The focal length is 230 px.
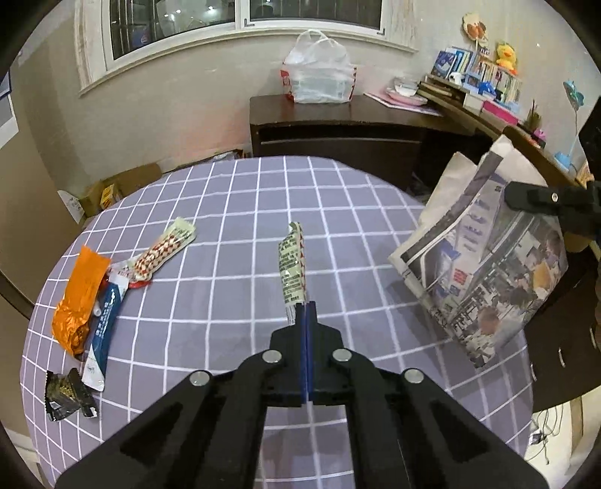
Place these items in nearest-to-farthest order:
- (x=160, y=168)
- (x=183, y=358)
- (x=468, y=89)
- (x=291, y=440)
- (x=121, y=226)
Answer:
(x=291, y=440) < (x=183, y=358) < (x=121, y=226) < (x=468, y=89) < (x=160, y=168)

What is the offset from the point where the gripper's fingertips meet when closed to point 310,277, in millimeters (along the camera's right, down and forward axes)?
(6, -14, 52)

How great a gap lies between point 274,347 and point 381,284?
4.69 inches

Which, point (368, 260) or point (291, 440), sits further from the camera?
point (368, 260)

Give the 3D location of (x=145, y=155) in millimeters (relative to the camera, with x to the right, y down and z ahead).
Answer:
(-777, -477, 884)

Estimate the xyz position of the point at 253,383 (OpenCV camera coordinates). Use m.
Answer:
(-0.015, 0.041, 0.063)

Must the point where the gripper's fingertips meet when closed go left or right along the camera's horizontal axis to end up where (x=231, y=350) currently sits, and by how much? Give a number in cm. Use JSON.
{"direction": "left", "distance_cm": 4.8}

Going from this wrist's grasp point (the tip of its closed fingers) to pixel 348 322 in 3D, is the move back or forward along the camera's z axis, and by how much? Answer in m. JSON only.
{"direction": "forward", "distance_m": 0.028}

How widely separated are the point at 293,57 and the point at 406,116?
0.472 meters

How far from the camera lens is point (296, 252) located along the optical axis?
131mm

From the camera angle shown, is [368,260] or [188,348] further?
[368,260]

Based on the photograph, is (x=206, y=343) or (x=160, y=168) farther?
(x=160, y=168)

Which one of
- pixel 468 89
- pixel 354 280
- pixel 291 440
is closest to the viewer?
pixel 291 440

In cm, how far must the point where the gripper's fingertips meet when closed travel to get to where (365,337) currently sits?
5.5

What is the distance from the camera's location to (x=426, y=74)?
2.615 feet

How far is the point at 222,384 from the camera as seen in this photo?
67 millimetres

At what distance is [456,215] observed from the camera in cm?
13.4

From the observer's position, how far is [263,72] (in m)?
0.742

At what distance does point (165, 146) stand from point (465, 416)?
1231 millimetres

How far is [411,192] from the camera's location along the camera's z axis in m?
1.023

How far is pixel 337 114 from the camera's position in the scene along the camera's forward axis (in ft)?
2.068

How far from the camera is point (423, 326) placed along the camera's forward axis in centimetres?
15.4

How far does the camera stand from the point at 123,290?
15.7 cm

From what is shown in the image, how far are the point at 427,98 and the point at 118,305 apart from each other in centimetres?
127.6

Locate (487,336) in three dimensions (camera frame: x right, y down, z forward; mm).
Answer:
(117, 54, 104)

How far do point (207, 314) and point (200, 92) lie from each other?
100.0 cm

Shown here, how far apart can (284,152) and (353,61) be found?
637mm
